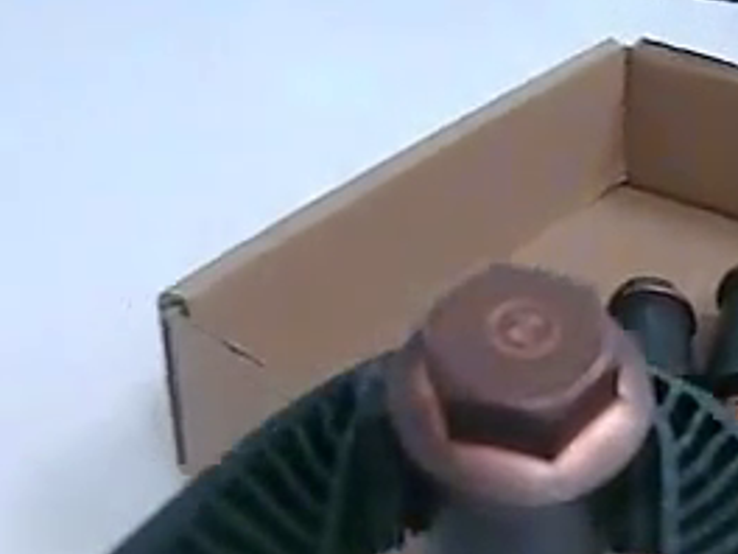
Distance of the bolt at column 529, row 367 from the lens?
Roughly 0.111 m
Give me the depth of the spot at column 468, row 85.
Roughly 0.374 m
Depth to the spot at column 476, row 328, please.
Roughly 0.115 m
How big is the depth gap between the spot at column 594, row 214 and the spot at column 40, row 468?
Roughly 0.065 m
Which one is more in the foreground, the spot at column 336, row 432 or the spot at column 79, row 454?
The spot at column 336, row 432
